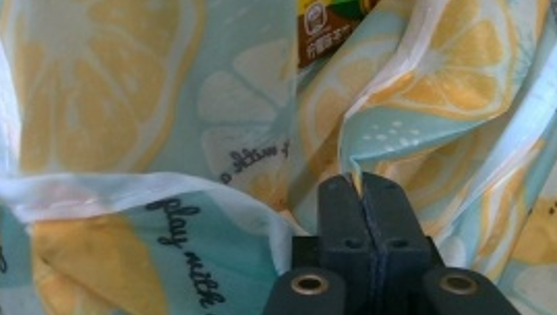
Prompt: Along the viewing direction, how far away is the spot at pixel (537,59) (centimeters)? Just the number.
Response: 11.1

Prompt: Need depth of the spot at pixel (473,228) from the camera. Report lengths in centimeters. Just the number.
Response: 9.9

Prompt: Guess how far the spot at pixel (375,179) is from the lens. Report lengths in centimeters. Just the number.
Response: 9.8

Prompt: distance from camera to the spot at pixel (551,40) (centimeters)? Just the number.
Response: 11.3

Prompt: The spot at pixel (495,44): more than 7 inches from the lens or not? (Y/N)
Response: N

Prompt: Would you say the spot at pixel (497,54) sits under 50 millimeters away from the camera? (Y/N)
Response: N

